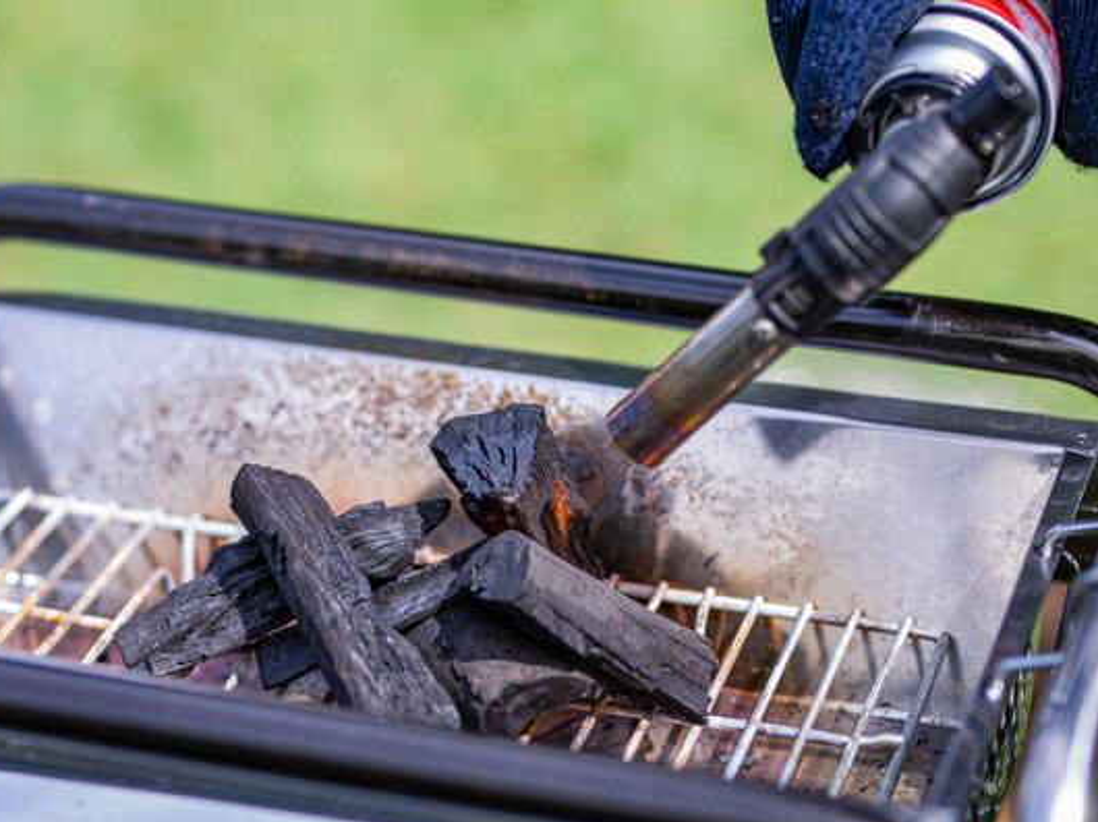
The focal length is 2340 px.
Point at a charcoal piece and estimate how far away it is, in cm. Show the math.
Location: (255, 595)
Opposite edges: (123, 653), (446, 504)
Size in the image = sqrt((446 - 123)**2 + (653 - 504)**2) = 356 px
Actual size ~ 10.0 cm
Distance from the camera = focal length * actual size / size in the image = 2340 * 10.0 / 356 = 65.7 cm
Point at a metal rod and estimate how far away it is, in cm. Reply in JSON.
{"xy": [527, 278], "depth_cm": 71.5}
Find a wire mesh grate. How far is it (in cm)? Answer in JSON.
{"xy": [141, 555], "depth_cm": 74.4}
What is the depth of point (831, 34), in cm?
60.1
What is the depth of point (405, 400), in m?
0.72
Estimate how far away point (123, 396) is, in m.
0.75
